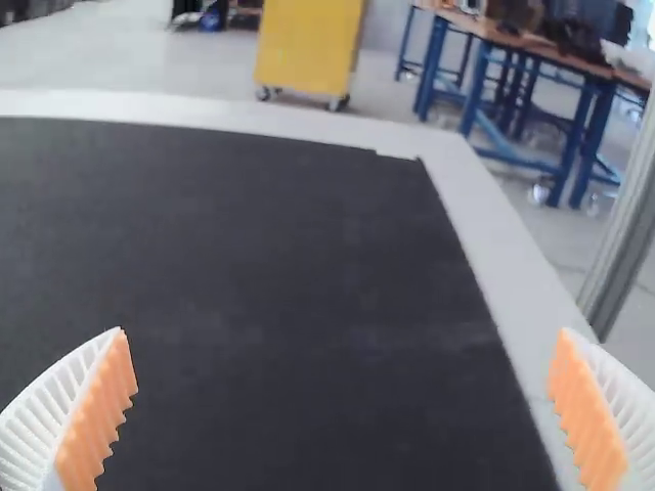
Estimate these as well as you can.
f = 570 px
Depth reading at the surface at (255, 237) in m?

0.590

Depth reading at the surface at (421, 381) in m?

0.431

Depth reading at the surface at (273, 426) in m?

0.364

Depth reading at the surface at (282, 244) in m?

0.586

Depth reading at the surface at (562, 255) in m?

2.628

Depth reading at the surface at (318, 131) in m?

0.969

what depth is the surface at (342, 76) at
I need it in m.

3.518

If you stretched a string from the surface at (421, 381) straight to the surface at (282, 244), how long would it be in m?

0.226

